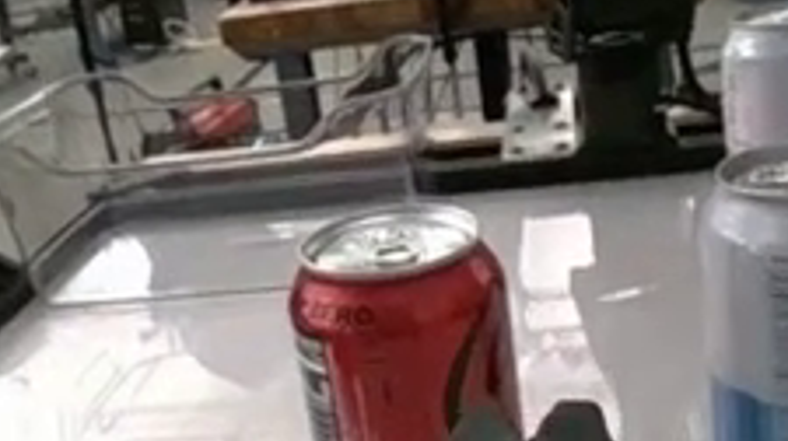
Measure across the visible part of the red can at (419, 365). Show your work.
Real size ~ 6.0 cm
Endpoints: (307, 388), (510, 348)
Apparent size = sqrt((510 - 307)**2 + (388 - 348)**2) = 207 px
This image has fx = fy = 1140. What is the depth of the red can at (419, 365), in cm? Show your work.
Distance = focal length * real size / apparent size = 1140 * 6.0 / 207 = 33.0 cm
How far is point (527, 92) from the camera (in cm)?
88.8
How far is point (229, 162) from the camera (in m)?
0.823
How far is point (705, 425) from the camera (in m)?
0.456
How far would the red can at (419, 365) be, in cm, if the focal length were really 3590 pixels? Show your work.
Distance = focal length * real size / apparent size = 3590 * 6.0 / 207 = 104.1 cm
